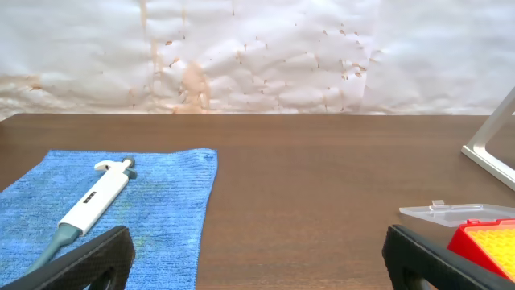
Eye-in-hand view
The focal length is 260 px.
| fingertip-to-cloth at x=158, y=206 distance (cm) | 29 |
